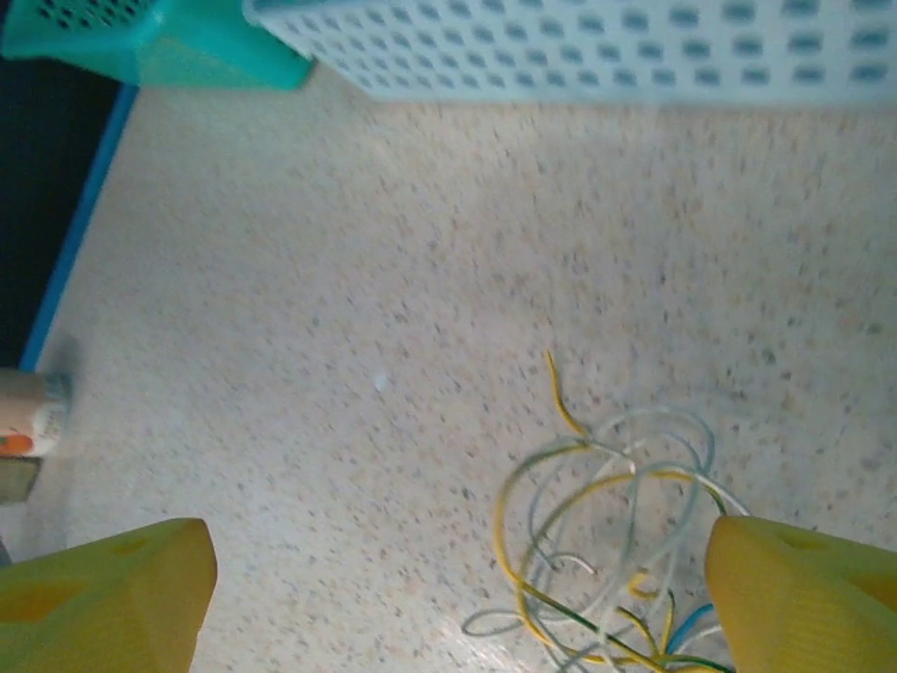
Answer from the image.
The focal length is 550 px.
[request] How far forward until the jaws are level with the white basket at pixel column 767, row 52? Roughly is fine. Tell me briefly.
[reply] Around 0.11 m forward.
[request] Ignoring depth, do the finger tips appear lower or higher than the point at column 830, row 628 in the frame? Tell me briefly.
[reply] The finger tips are higher in the frame.
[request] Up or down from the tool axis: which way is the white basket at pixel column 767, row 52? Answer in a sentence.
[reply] Move the gripper up.
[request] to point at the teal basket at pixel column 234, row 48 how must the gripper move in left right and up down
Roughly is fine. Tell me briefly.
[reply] About 0.13 m left and 0.09 m up.
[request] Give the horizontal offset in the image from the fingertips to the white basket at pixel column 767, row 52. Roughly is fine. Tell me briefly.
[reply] 0.09 m right, approximately.
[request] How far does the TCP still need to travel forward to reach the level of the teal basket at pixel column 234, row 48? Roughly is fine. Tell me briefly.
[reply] Roughly 0.29 m.
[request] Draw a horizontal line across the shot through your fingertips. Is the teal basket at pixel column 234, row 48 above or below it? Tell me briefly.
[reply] The teal basket at pixel column 234, row 48 appears above the fingertips in the shot.
